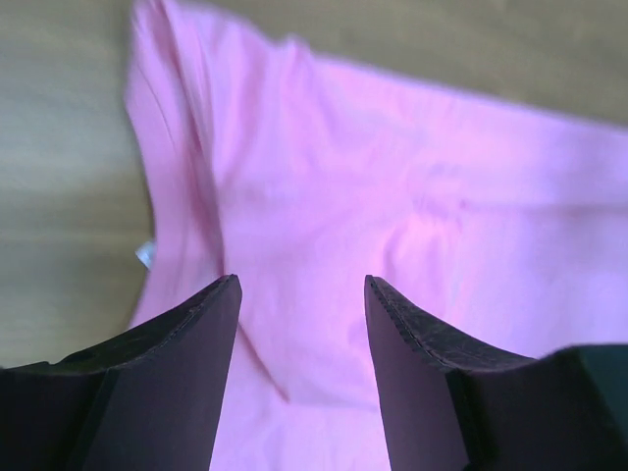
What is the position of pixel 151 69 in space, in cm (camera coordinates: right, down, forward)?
(-8.2, -8.6, 19.0)

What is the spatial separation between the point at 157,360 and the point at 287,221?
0.158 metres

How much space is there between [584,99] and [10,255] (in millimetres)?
451

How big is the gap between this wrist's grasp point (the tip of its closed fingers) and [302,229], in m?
0.086

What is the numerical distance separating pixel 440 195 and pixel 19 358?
27.0 cm

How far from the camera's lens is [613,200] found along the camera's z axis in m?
0.398

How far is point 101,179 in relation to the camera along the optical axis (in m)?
0.189

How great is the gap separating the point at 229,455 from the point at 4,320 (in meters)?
0.144

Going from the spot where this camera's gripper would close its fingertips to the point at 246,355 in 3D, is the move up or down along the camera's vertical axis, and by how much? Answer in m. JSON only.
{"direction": "down", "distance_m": 0.053}

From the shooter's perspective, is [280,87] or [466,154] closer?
[280,87]

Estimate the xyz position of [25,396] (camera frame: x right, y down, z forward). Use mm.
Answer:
(-34, 18, 45)

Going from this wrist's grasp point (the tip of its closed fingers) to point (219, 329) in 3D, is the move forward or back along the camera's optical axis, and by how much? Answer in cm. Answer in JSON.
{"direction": "back", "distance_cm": 3.0}

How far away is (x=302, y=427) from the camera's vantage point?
10.06 inches

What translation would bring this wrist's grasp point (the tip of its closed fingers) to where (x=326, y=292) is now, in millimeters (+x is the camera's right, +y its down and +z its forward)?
(12, 17, 97)

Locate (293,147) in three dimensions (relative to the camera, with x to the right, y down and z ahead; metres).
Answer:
(-0.013, -0.054, 0.222)

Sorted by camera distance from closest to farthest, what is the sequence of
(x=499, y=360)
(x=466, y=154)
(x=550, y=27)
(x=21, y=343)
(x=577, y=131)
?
1. (x=499, y=360)
2. (x=21, y=343)
3. (x=466, y=154)
4. (x=550, y=27)
5. (x=577, y=131)

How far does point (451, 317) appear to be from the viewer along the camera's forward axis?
31.2 cm

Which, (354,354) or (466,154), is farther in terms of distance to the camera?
(466,154)

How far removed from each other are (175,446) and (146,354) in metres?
0.024

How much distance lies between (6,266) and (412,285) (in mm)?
238

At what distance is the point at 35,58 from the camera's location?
17.0cm

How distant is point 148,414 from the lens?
70 mm

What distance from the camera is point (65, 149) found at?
18.0 centimetres

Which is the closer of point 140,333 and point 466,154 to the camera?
point 140,333

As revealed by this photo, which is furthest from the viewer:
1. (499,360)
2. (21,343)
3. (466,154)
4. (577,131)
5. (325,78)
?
(577,131)

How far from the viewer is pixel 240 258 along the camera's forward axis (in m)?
0.218

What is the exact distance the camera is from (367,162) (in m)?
0.247
